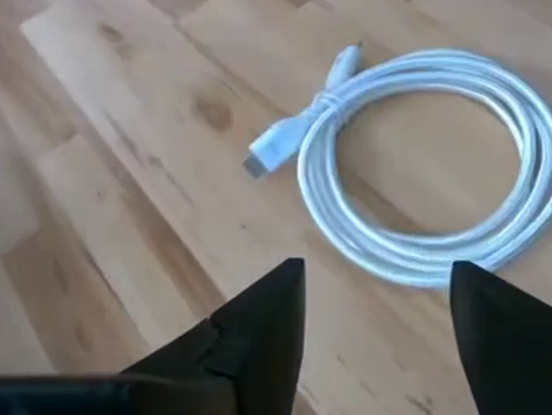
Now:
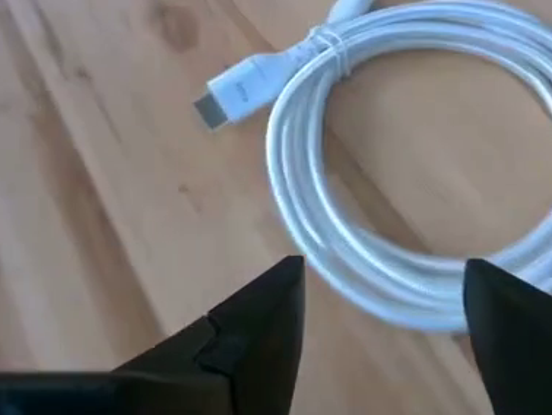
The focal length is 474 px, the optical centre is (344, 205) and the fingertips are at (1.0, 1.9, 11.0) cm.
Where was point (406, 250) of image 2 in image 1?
[414, 235]
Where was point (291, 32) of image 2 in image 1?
[300, 101]
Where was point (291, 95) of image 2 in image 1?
[309, 144]
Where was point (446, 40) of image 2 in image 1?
[414, 84]
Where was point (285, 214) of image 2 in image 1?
[323, 228]
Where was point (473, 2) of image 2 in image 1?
[430, 52]
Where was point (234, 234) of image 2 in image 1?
[288, 251]
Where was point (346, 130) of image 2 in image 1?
[354, 161]
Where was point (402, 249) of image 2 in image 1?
[411, 235]
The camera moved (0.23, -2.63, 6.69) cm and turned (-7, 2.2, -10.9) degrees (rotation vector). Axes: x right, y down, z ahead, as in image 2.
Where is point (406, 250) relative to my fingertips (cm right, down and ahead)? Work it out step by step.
Match in image 1: (414, 235)
Lens distortion: small
With the camera's turn undone = (414, 235) rotated by (7, -2.2, 10.9) degrees = (394, 188)
Disparity in y = 188 − 250 = -62 px
Pixels from centre = 188 − 205 = -17 px
Depth = (focal length × move down − pixels from centre × move ahead) / disparity = (474 × (-2.63) − (-17) × 6.69) / (-62) = (-1246.62 − (-113.73)) / (-62) = -1132.89 / (-62) = 18.3 cm
Right of the camera = (x − centre x) × depth / focal length = (406 − 344) × 18.3 / 474 = 2.4 cm
Down from the camera = (y − centre y) × depth / focal length = (250 − 205) × 18.3 / 474 = 1.7 cm
Offset = (right, down, depth) − fingertips = (2.4, 1.7, 18.3) − (1.0, 1.9, 11.0) = (1.4, -0.2, 7.3) cm
Is that point where the fingertips would close? no
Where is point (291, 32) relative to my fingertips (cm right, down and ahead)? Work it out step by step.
Match in image 1: (300, 101)
Lens distortion: small
With the camera's turn undone = (300, 101) rotated by (7, -2.2, 10.9) degrees = (307, 30)
Disparity in x = 307 − 291 = 16 px
Pixels from centre = 307 − 344 = -37 px
Depth = (focal length × move right − pixels from centre × move ahead) / disparity = (474 × 0.23 − (-37) × 6.69) / 16 = (109.02 − (-247.53)) / 16 = 356.55 / 16 = 22.3 cm
Right of the camera = (x − centre x) × depth / focal length = (291 − 344) × 22.3 / 474 = -2.5 cm
Down from the camera = (y − centre y) × depth / focal length = (32 − 205) × 22.3 / 474 = -8.1 cm
Offset = (right, down, depth) − fingertips = (-2.5, -8.1, 22.3) − (1.0, 1.9, 11.0) = (-3.5, -10.0, 11.3) cm
Is that point where the fingertips would close? no
